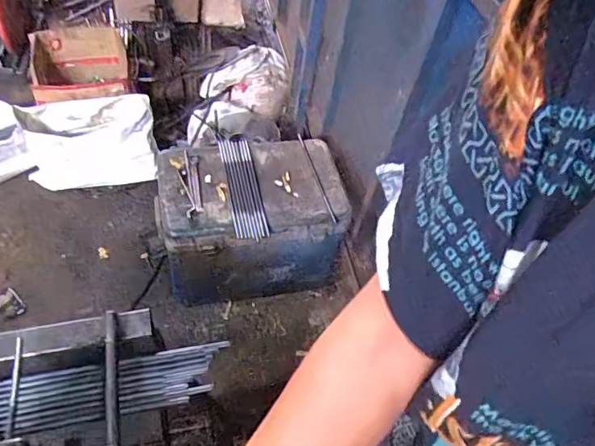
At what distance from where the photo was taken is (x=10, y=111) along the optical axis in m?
1.604

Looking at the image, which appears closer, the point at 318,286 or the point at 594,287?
the point at 594,287

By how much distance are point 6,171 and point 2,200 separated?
0.106m

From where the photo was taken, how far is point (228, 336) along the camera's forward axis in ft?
4.943

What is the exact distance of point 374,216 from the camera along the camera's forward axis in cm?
144.6

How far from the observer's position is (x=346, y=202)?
4.314 ft

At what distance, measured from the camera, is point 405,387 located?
342 mm

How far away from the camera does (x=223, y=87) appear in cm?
186.1

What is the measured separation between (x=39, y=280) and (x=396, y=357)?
4.819ft

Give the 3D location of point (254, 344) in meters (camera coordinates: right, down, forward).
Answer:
(-0.133, 0.382, 1.518)

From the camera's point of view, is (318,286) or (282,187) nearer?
(282,187)

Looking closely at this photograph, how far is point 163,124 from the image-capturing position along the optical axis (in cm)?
195.1

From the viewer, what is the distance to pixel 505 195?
243 millimetres

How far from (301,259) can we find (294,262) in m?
0.023

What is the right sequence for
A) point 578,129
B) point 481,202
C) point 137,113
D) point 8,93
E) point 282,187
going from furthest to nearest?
point 8,93 → point 137,113 → point 282,187 → point 481,202 → point 578,129

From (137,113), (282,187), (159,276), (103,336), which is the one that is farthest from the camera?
(137,113)

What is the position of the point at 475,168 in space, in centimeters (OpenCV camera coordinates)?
(9.2, -2.8, 25.1)

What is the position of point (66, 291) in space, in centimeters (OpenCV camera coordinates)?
(-71.7, 21.1, 150.3)

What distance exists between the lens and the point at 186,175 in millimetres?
1324

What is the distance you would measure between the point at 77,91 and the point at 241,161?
2.243 feet

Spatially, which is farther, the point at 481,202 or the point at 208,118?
the point at 208,118

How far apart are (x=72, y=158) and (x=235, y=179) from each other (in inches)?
22.97

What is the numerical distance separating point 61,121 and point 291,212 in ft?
2.975
